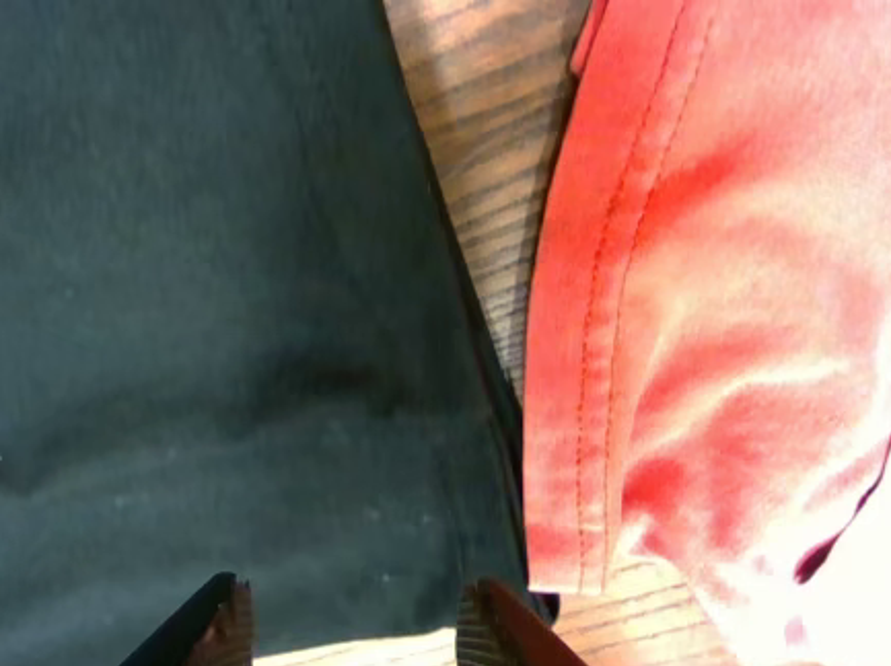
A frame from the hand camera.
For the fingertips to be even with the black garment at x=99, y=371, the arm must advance 3.2 inches.
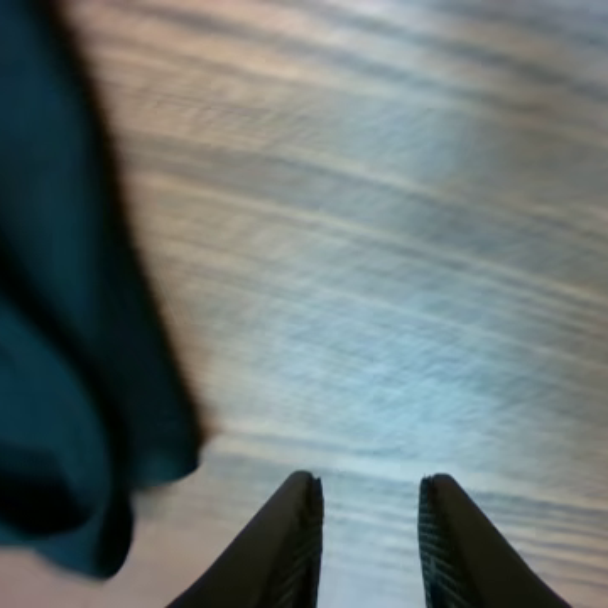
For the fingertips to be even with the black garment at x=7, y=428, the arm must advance 3.8 inches.
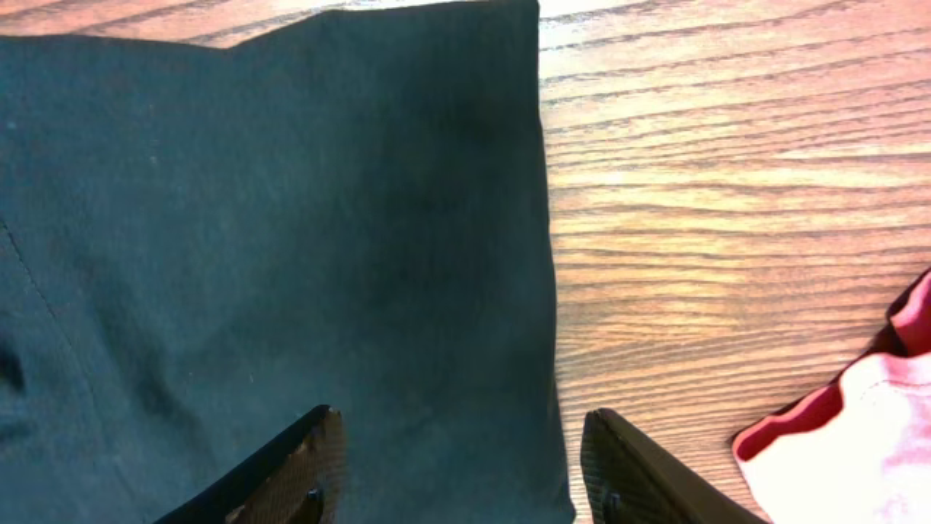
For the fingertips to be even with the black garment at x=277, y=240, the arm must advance 3.8 inches.
